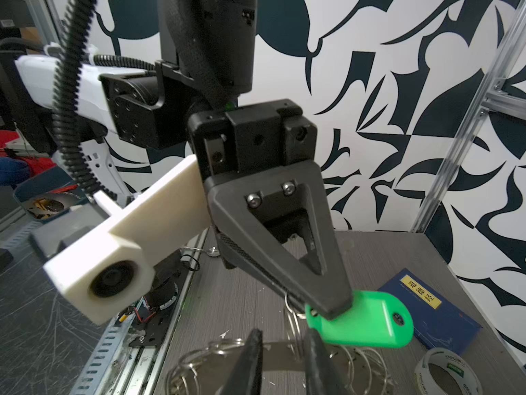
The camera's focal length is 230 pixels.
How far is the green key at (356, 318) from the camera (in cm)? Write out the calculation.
Real size ≈ 4.8 cm
Edge pixels: (306, 316), (412, 321)
Apparent size = √((412 − 306)² + (321 − 316)²) = 106 px
Depth = focal length × real size ÷ apparent size = 230 × 4.8 ÷ 106 = 10.4 cm
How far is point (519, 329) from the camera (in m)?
0.504
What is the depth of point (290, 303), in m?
0.109
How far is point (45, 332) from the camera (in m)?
0.444
